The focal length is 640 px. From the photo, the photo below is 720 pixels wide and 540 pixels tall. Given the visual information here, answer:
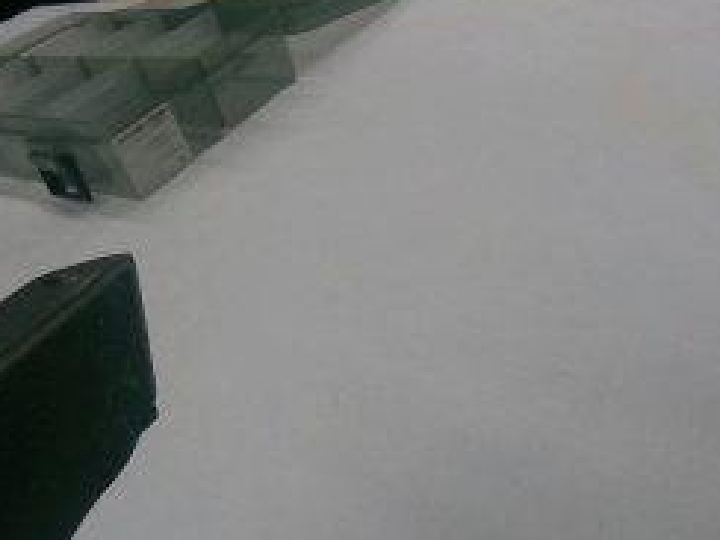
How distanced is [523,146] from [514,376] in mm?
117

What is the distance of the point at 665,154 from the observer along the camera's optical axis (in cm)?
21.9

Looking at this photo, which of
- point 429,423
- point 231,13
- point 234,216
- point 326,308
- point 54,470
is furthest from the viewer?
point 231,13

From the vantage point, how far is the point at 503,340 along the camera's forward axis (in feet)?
0.58

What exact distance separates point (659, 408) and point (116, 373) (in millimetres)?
120

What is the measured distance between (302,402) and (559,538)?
0.08 metres

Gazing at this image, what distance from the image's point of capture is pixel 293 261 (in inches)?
9.20

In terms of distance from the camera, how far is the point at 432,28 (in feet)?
1.24

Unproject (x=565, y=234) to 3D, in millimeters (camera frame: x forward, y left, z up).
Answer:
(202, -66, 11)

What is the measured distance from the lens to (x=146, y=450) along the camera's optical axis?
0.601ft

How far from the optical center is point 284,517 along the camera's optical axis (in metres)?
0.15

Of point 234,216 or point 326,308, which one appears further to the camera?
point 234,216

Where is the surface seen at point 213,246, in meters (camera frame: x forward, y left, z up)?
(0.256, 0.056, 0.009)

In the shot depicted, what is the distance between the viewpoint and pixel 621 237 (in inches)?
7.63

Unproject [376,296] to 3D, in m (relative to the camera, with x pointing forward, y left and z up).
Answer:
(0.206, -0.006, -0.009)

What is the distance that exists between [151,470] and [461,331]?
93 millimetres

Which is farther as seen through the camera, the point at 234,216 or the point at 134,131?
the point at 134,131

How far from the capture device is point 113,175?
11.86 inches

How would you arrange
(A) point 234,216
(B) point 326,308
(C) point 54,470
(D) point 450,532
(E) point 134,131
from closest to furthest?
(C) point 54,470, (D) point 450,532, (B) point 326,308, (A) point 234,216, (E) point 134,131

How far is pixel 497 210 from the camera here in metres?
0.22

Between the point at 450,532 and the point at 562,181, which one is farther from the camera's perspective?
the point at 562,181

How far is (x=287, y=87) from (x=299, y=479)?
260 millimetres

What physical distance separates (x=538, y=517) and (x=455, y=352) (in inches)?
2.15
